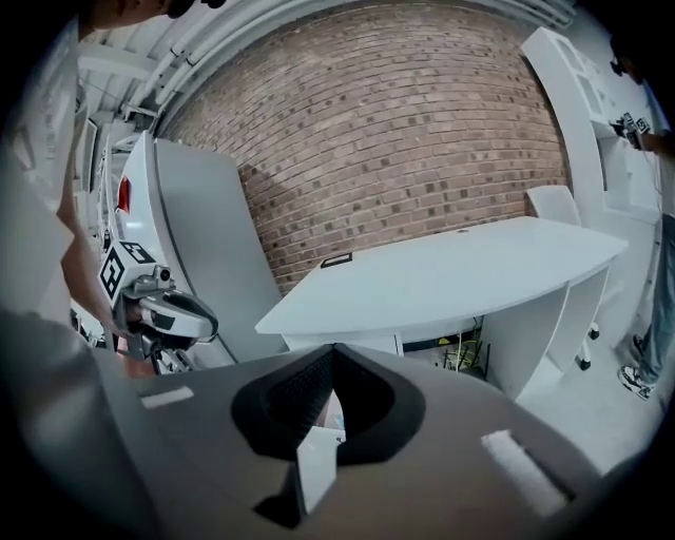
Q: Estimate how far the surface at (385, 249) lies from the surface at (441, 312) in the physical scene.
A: Around 517mm.
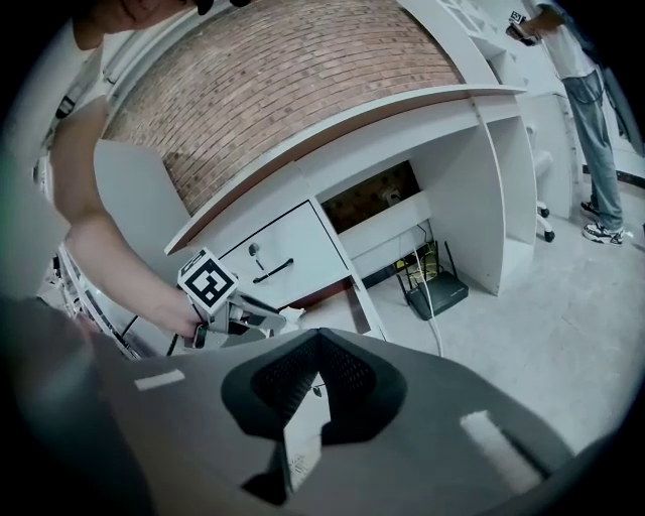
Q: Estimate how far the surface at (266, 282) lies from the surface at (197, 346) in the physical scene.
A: Around 198mm.
